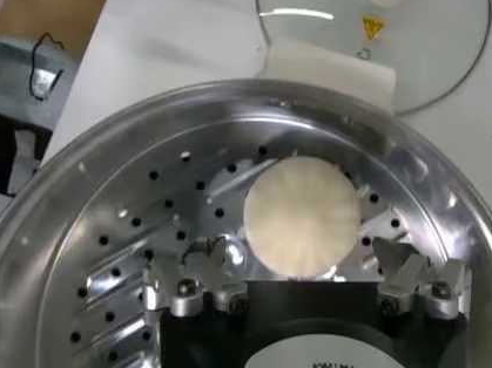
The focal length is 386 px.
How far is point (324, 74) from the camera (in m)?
0.23
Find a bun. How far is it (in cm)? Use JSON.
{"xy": [301, 216], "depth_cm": 22.0}
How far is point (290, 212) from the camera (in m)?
0.22
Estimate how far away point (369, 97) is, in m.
0.23
